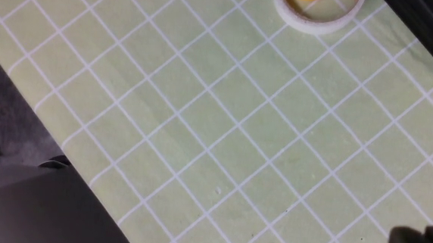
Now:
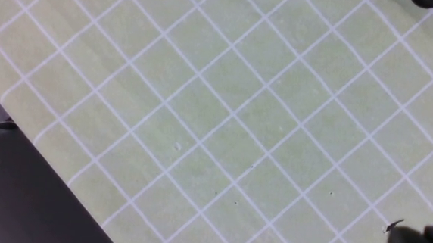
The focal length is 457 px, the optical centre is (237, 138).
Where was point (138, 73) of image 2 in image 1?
[184, 123]
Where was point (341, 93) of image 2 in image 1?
[370, 144]
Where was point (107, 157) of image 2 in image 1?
[154, 199]
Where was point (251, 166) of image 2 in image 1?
[286, 211]
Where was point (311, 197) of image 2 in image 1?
[342, 242]
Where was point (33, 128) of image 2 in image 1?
[90, 171]
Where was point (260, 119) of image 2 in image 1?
[294, 166]
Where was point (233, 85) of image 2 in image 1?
[269, 135]
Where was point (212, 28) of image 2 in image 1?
[251, 84]
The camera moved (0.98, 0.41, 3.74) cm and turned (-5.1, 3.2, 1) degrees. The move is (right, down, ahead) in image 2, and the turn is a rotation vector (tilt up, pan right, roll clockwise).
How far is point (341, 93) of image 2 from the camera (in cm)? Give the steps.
In image 1: (370, 144)
Lens distortion: small
Corrected for the turn = (370, 144) rotated by (5.1, -3.2, -1) degrees = (343, 101)
Disparity in y = 101 − 93 = 8 px, too small to triangulate
Depth by eye ≈ 41.5 cm
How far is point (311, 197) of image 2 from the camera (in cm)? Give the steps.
In image 1: (342, 242)
Lens distortion: small
Corrected for the turn = (342, 242) rotated by (5.1, -3.2, -1) degrees = (315, 197)
Disparity in x = 315 − 311 = 4 px, too small to triangulate
Depth by eye ≈ 40.7 cm
